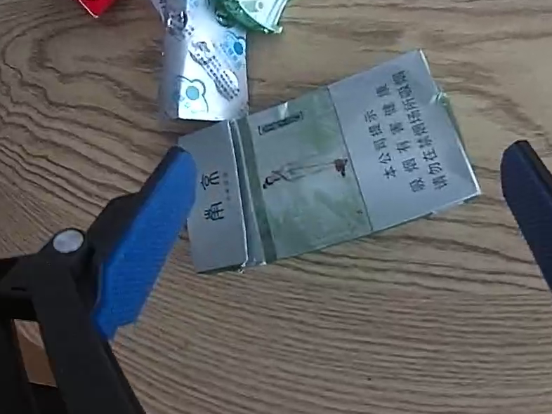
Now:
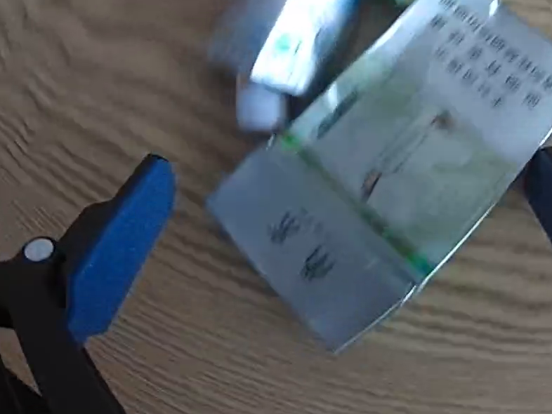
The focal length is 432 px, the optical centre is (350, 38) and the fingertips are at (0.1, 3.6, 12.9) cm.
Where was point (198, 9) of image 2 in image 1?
[140, 55]
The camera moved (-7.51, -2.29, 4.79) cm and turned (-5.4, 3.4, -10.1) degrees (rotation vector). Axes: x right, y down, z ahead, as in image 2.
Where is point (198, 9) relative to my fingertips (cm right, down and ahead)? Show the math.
Same point in image 1: (140, 55)
Lens distortion: too large to triangulate
Depth ≈ 14.8 cm
Right of the camera ≈ -5.5 cm
Down from the camera ≈ -1.0 cm
Offset = (right, down, depth) - fingertips = (-5.5, -1.0, 14.8) - (0.1, 3.6, 12.9) = (-5.6, -4.6, 1.9) cm
If I closed now, would that point be between the fingertips? no
